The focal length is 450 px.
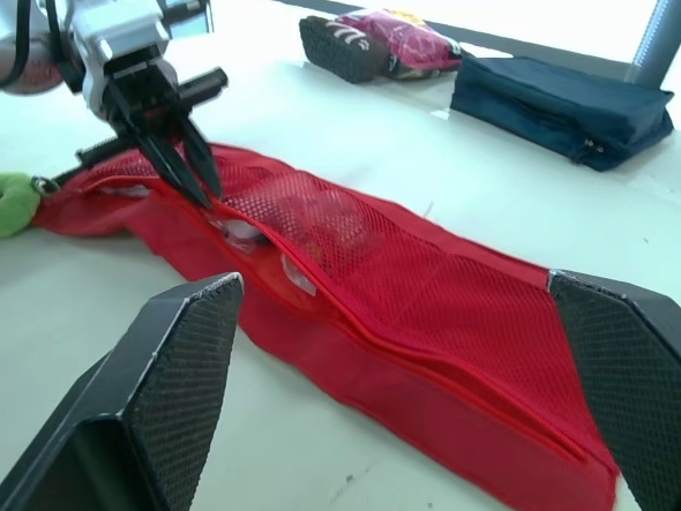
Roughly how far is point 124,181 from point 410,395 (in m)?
0.274

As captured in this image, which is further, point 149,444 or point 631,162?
point 631,162

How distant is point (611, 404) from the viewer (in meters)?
0.078

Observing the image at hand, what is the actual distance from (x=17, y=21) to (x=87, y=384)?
12.77 inches

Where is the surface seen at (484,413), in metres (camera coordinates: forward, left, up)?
(0.226, -0.073, -0.080)

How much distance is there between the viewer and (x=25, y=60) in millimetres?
304

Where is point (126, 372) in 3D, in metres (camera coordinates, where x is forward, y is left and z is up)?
(0.062, 0.030, -0.016)

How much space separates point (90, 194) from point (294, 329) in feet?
0.718

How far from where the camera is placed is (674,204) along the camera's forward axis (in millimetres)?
432

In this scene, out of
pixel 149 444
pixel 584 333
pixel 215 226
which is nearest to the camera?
pixel 149 444

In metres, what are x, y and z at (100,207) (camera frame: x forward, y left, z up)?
(0.360, 0.190, 0.039)

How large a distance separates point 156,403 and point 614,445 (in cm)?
7.6

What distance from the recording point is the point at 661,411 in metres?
0.065

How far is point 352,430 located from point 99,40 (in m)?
0.267

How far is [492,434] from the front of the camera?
8.62 inches

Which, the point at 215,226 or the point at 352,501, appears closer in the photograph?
the point at 352,501

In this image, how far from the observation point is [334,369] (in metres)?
0.251

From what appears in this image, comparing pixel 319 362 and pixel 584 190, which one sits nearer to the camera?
pixel 319 362

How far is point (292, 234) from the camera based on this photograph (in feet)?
1.045

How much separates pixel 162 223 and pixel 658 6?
2.602 ft

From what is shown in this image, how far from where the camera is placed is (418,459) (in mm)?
214

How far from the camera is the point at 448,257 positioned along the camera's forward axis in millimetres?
323

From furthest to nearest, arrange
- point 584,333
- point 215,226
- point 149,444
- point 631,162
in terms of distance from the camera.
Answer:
1. point 631,162
2. point 215,226
3. point 584,333
4. point 149,444
